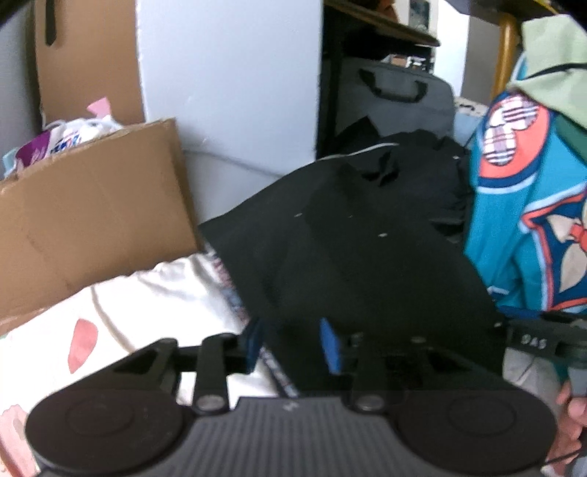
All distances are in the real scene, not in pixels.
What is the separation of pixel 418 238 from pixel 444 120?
52.3 cm

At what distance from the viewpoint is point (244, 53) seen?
0.26 metres

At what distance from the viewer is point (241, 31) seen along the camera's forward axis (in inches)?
9.39

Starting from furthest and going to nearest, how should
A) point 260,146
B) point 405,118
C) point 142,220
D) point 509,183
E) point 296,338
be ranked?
point 405,118 → point 260,146 → point 142,220 → point 509,183 → point 296,338

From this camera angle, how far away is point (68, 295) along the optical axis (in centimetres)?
32.4

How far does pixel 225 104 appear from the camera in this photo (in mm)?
296

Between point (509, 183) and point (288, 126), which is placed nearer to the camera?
point (509, 183)

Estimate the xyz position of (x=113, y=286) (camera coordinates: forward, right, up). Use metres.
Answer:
(0.317, -0.250, -0.040)

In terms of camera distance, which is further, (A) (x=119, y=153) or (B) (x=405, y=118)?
(B) (x=405, y=118)

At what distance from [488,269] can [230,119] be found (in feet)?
1.25

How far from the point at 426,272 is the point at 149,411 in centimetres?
28.1

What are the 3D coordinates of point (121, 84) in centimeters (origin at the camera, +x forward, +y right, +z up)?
(40.6, -36.7, 37.4)

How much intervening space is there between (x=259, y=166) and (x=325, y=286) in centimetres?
23.5

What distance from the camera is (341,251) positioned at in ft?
0.79

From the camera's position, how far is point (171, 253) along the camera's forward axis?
1.200 feet

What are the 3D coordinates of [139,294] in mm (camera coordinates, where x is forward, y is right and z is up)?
(306, -196, -47)

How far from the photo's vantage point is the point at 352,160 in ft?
1.43

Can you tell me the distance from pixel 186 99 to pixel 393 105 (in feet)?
1.62

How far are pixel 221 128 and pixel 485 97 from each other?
6.809 ft

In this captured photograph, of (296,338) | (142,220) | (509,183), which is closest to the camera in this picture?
(296,338)

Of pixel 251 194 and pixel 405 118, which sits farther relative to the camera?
pixel 405 118

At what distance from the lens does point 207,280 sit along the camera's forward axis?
33.2cm

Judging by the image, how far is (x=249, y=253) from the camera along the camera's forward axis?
0.23 m
